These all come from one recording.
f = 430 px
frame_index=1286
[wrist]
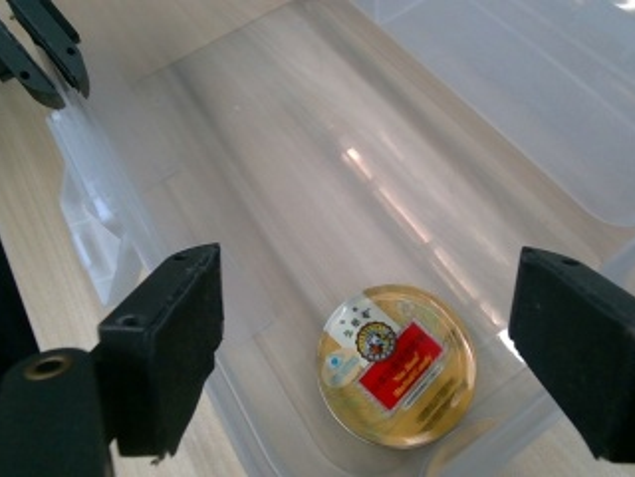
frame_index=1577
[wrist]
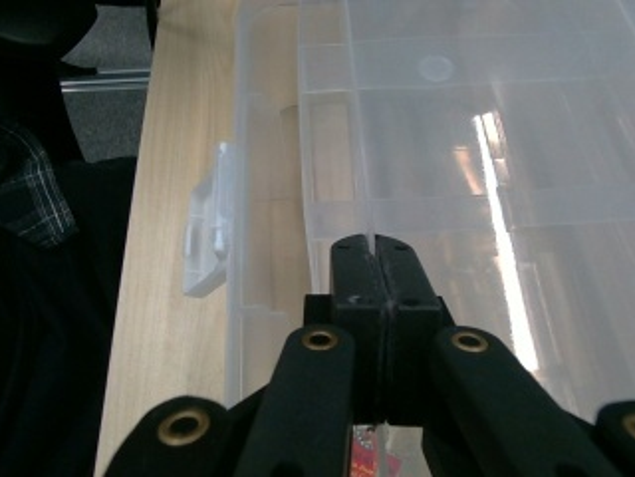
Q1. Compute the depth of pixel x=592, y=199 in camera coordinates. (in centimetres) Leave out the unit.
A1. 22.4

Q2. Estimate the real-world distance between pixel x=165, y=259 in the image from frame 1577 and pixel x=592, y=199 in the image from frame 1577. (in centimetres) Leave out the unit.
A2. 26.8

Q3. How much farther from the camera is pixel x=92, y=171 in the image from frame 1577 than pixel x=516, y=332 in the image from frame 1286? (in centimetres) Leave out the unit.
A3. 30.3

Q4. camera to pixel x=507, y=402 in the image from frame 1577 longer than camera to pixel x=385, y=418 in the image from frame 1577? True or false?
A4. False.

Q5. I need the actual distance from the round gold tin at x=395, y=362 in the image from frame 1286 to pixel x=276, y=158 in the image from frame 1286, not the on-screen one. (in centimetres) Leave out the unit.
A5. 15.2

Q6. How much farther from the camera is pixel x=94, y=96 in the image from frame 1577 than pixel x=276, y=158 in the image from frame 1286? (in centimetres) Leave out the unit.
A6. 100.2

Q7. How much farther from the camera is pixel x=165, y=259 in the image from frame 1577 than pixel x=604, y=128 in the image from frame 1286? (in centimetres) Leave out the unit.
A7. 4.6

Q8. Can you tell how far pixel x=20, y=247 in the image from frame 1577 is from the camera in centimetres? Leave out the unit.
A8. 36.1

